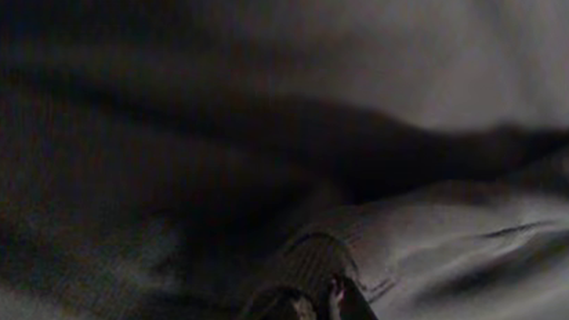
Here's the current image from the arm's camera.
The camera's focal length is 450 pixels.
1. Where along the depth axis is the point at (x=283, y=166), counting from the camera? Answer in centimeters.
Somewhere near 13.5 centimeters.
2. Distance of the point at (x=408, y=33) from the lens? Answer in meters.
Around 0.137 meters.
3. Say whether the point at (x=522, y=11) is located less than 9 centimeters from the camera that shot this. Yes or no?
No
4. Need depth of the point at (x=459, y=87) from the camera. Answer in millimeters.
146 millimeters, roughly.
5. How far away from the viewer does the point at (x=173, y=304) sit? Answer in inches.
It's 5.2 inches away.
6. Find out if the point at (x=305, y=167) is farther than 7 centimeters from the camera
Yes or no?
Yes
